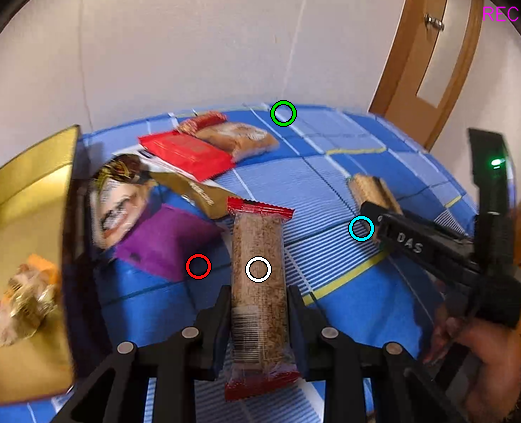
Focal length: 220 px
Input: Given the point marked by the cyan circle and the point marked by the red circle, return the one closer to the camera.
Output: the point marked by the red circle
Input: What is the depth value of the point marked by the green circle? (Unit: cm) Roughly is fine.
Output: ~36 cm
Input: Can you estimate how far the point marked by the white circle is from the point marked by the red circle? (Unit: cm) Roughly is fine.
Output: ~5 cm
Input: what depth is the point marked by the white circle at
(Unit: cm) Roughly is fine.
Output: ~12 cm
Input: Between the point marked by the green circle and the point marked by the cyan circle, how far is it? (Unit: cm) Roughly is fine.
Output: ~26 cm
